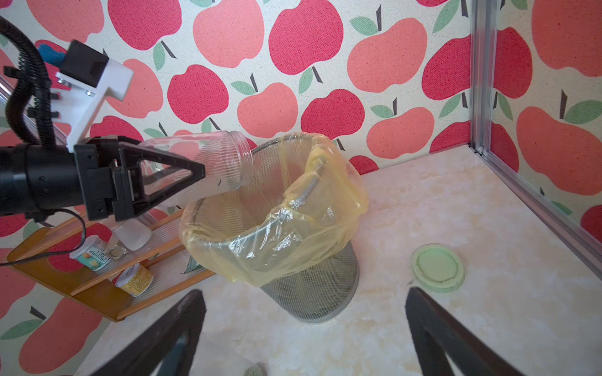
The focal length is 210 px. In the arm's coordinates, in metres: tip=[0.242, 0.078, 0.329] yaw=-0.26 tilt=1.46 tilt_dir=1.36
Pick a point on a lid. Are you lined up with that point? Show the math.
Lid: pixel (437, 268)
Going straight down, the gripper lands: below the picture
Gap right in the picture ≈ 0.126 m
Gap up in the picture ≈ 0.186 m
Picture right, in the arm's axes = (cos(yaw), sin(yaw)) = (cos(-0.26), sin(-0.26)) = (0.966, -0.257)
Picture up, in the arm's axes = (-sin(yaw), cos(yaw)) = (0.257, 0.966)
Move = gap right · picture right + gap up · picture up = 0.126 · (0.966, -0.257) + 0.186 · (0.257, 0.966) = (0.170, 0.147) m
Goal = tip + move = (0.242, 0.078) + (0.170, 0.147) = (0.412, 0.225) m
Distance to move = √(0.170² + 0.147²) = 0.225 m
Lined up (within 0.02 m)? 0.225 ≥ 0.02, so no
